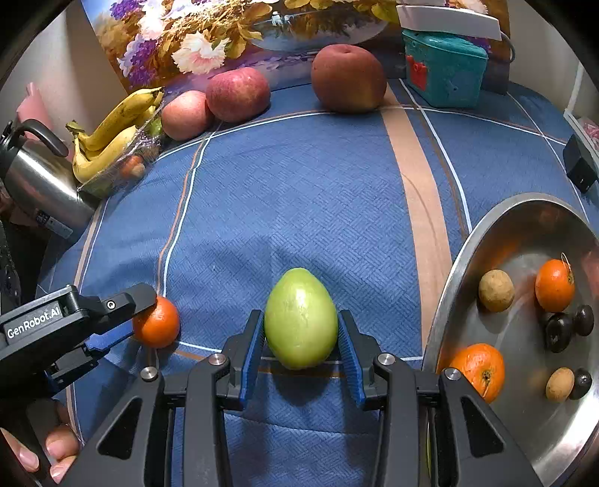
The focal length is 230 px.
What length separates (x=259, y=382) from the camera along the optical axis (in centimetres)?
12.6

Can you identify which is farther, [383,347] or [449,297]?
[383,347]

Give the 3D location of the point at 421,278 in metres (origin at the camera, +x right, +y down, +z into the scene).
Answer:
(0.073, 0.012, 0.122)

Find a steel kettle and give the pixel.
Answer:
(36,184)

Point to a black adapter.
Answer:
[578,165]

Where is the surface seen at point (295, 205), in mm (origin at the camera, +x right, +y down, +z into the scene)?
(-2, -38, 161)

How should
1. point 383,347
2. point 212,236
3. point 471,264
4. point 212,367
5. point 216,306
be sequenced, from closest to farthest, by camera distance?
point 212,367 → point 471,264 → point 383,347 → point 216,306 → point 212,236

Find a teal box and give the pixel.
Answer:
[444, 69]

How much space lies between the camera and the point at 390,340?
116 mm

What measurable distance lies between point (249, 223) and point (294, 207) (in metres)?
0.035

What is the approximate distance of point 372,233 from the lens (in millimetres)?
139

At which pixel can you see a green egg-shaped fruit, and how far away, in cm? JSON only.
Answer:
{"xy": [300, 318], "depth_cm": 10.0}

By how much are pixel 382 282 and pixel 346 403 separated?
0.242ft

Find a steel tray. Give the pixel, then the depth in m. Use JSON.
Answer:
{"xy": [455, 270], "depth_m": 0.092}

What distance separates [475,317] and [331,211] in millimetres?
118

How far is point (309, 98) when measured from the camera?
0.220 m

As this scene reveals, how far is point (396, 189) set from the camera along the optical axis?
0.474ft

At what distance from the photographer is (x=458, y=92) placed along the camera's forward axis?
0.488ft

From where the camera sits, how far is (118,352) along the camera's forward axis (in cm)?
15.8

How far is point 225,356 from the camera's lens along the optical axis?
0.076 metres

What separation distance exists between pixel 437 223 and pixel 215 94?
0.833 ft

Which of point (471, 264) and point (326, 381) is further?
point (326, 381)
